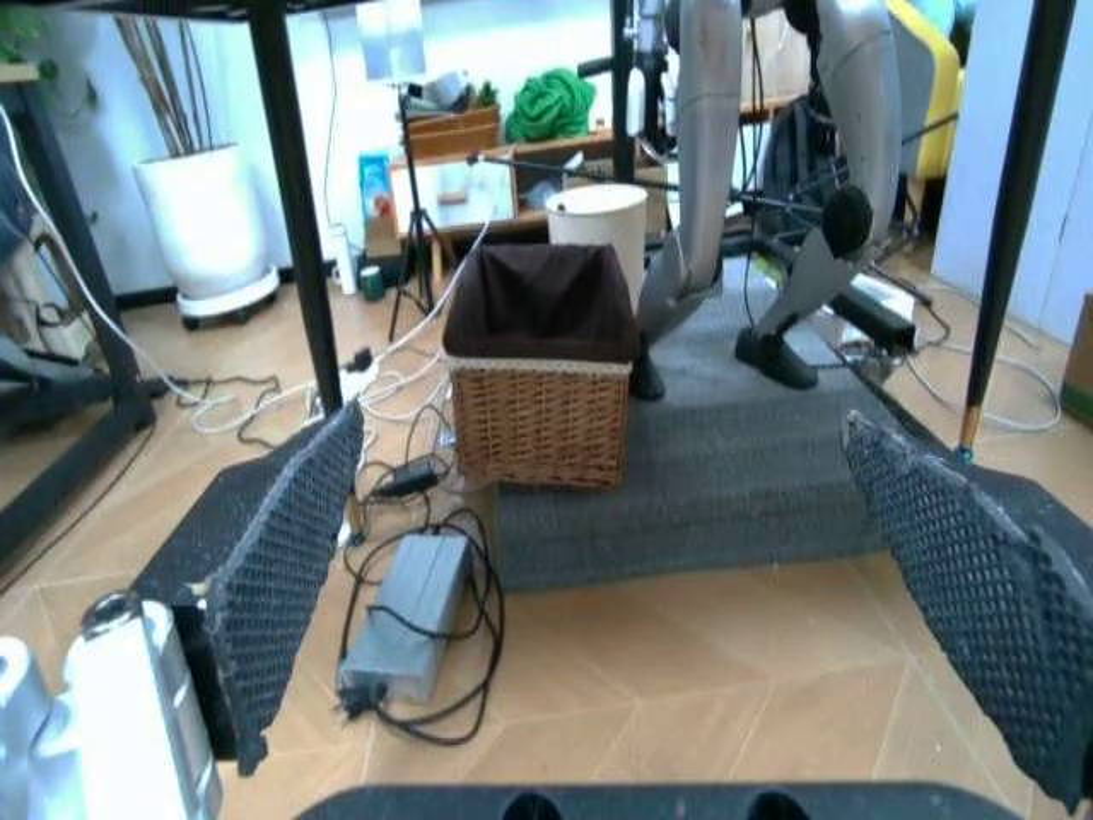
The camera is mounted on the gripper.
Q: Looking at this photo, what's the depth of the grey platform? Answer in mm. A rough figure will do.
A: 981
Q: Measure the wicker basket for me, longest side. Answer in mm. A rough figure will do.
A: 292
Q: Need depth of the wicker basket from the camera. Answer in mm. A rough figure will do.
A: 948
